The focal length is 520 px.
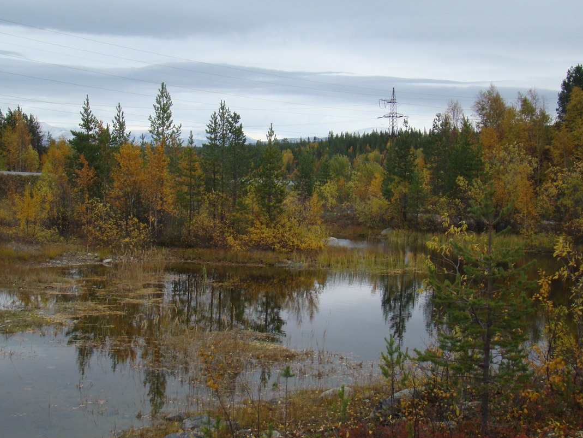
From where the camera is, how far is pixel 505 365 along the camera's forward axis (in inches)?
328

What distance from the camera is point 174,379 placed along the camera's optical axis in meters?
13.0

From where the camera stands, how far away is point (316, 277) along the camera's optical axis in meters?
30.5

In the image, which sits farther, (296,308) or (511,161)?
(511,161)

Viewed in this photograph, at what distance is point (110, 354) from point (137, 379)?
2.24 meters

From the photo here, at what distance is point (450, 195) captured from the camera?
56.2 meters

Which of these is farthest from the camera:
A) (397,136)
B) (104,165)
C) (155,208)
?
(397,136)

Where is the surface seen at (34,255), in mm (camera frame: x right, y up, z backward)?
(-15013, -2146, -30115)

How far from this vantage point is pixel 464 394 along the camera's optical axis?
10.1 m

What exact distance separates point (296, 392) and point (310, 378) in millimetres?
1255

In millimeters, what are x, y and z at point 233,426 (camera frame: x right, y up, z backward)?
(-1043, -3730, -9322)

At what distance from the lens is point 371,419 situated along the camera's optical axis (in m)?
9.55

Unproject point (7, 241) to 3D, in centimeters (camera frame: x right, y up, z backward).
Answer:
(-1784, -142, -3247)

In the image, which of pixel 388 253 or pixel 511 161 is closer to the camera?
pixel 388 253

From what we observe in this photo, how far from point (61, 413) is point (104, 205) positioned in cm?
3118

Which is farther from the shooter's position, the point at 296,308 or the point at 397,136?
the point at 397,136

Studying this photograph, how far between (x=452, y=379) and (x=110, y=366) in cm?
882

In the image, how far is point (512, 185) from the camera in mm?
48638

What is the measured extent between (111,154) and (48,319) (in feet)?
101

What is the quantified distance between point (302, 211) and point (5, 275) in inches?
867

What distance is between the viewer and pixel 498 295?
8.42 m

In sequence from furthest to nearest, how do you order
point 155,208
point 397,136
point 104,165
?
point 397,136, point 104,165, point 155,208

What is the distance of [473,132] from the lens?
64961 millimetres
